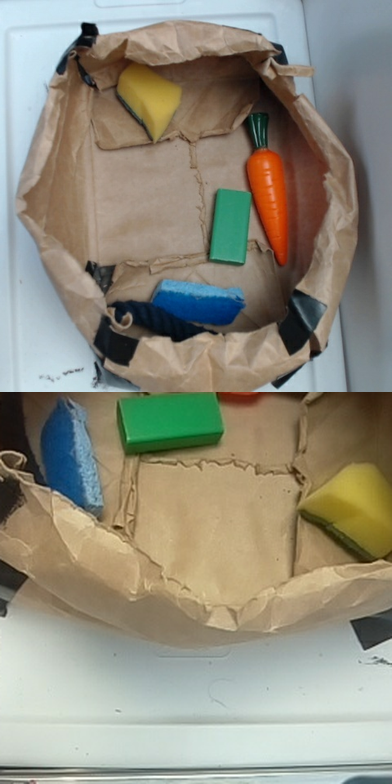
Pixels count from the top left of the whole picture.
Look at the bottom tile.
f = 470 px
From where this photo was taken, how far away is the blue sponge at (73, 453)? 257 millimetres
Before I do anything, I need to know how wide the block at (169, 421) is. 33 millimetres
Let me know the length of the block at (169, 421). 62 millimetres
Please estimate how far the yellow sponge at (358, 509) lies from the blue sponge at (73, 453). 161 millimetres
